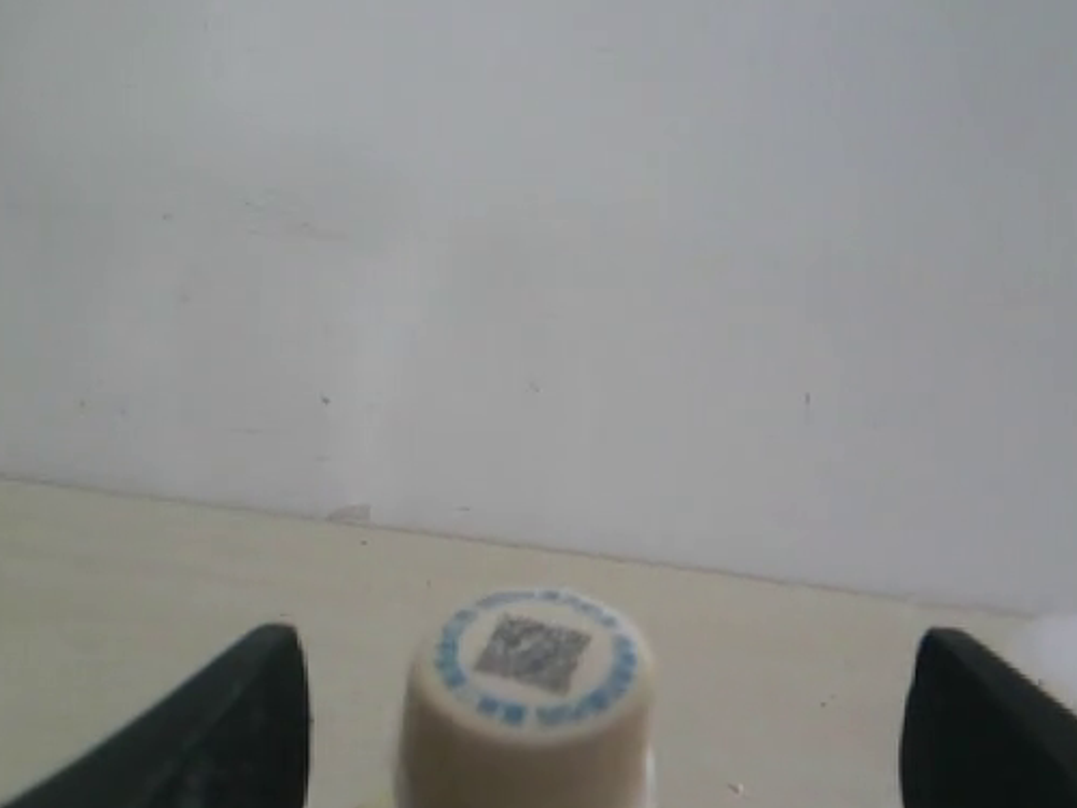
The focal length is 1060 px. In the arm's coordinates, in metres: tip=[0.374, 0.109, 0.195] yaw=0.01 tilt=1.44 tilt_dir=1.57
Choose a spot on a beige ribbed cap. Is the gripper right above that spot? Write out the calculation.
Beige ribbed cap: at (528, 722)
Spot straight below the gripper: (616, 705)
Offset right in the picture ≈ -0.010 m
Offset up in the picture ≈ -0.004 m
Picture right, in the arm's axes = (cos(yaw), sin(yaw)) = (cos(0.01), sin(0.01)) = (1.000, 0.010)
Picture up, in the arm's axes = (-sin(yaw), cos(yaw)) = (-0.010, 1.000)
Move = offset right * picture right + offset up * picture up = -0.010 * (1.000, 0.010) + (-0.004) * (-0.010, 1.000) = (-0.010, -0.004) m
Goal = tip + move = (0.374, 0.109) + (-0.010, -0.004) = (0.364, 0.105) m
Distance to move = sqrt((-0.010)^2 + (-0.004)^2) = 0.011 m
Lined up (within 0.02 m)? 0.011 < 0.02, so yes
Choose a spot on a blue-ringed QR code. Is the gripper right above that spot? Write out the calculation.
Blue-ringed QR code: at (528, 651)
Spot straight below the gripper: (616, 705)
Offset right in the picture ≈ -0.011 m
Offset up in the picture ≈ 0.008 m
Picture right, in the arm's axes = (cos(yaw), sin(yaw)) = (cos(0.01), sin(0.01)) = (1.000, 0.010)
Picture up, in the arm's axes = (-sin(yaw), cos(yaw)) = (-0.010, 1.000)
Move = offset right * picture right + offset up * picture up = -0.011 * (1.000, 0.010) + 0.008 * (-0.010, 1.000) = (-0.011, 0.008) m
Goal = tip + move = (0.374, 0.109) + (-0.011, 0.008) = (0.363, 0.117) m
Distance to move = sqrt((-0.011)^2 + 0.008^2) = 0.014 m
Lined up (within 0.02 m)? 0.014 < 0.02, so yes
